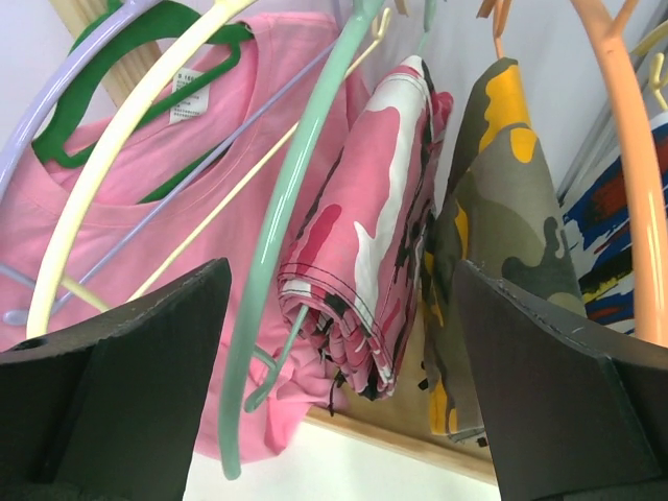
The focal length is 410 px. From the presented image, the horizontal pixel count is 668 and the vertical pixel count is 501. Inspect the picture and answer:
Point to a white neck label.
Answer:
(193, 98)

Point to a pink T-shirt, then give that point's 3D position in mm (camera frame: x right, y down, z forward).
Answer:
(136, 188), at (-145, -41, 289)

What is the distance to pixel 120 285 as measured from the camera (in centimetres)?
29.3

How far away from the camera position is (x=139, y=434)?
90 mm

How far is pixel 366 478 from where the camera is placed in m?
0.515

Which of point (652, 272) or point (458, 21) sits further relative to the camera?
point (458, 21)

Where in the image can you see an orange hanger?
[626, 157]

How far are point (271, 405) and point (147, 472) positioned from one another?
1.496 feet

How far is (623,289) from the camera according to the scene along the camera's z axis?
0.292 m

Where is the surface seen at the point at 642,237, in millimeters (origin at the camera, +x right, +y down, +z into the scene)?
(120, -3, 159)

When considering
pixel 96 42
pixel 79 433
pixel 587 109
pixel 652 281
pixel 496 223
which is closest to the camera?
pixel 79 433

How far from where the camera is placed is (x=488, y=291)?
0.401 ft

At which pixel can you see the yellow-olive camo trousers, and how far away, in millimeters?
(501, 208), 277 millimeters

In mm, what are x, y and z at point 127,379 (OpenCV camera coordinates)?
(-45, 28, 84)

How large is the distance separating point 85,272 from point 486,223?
0.926 feet

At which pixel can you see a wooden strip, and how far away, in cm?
(418, 437), 54.5 cm

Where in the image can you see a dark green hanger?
[136,26]

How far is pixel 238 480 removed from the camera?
21.06 inches

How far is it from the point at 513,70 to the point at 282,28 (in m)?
0.177

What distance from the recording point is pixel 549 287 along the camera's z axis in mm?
244

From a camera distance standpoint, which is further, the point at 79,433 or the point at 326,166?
the point at 326,166

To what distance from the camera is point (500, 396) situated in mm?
116

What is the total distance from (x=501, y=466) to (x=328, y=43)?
345 mm
